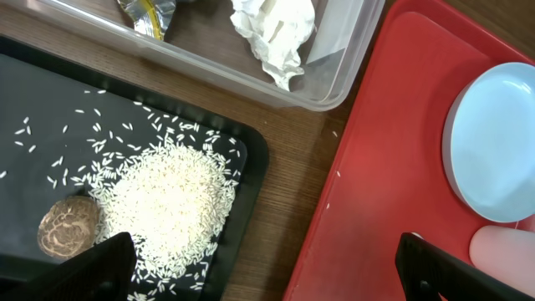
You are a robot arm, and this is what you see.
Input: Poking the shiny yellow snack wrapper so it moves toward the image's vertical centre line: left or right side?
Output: left
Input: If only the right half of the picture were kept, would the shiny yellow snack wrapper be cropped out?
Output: yes
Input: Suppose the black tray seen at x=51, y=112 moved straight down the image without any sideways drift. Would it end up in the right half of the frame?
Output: no
